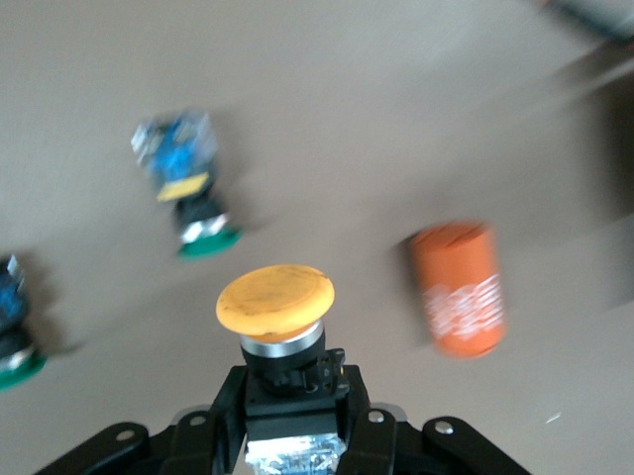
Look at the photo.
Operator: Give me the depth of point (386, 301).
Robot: about 0.277 m
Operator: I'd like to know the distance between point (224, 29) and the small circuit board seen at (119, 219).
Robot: not in frame
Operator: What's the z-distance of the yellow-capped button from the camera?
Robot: about 0.118 m
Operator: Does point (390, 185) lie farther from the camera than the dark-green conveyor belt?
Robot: not visible
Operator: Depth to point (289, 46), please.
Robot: about 0.221 m
